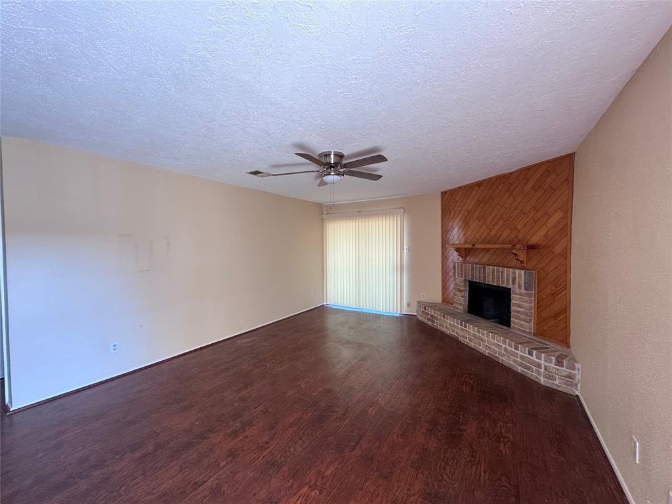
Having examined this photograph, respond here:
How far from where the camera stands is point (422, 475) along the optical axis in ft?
5.90

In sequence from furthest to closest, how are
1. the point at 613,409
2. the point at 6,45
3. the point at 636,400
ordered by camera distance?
the point at 613,409
the point at 636,400
the point at 6,45

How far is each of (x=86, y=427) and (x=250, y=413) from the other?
1.38 metres

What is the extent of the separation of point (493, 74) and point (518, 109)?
0.59 metres

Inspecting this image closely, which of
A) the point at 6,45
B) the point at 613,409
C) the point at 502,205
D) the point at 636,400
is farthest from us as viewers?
the point at 502,205

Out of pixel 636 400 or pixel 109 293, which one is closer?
pixel 636 400

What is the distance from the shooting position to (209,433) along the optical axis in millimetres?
2230

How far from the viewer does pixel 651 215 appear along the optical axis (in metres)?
1.43

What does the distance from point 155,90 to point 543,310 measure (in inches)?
174

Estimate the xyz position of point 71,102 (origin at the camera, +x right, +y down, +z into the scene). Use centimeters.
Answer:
(-184, -104, 185)

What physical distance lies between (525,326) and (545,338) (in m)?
0.25

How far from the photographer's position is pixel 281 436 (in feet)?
7.17

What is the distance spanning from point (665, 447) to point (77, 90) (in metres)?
3.83

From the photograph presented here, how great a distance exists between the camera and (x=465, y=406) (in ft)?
8.32

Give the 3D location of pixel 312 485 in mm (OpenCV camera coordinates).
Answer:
(-152, 1529, 1737)

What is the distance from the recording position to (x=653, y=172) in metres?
1.44

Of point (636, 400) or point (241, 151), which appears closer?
point (636, 400)

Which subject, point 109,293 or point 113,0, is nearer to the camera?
point 113,0

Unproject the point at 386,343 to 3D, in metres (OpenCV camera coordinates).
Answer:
(0.79, 1.43, 4.16)

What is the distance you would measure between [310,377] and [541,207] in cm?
353

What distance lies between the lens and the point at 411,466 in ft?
6.13

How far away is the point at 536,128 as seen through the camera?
91.4 inches

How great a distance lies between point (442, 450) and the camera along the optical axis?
2008 mm
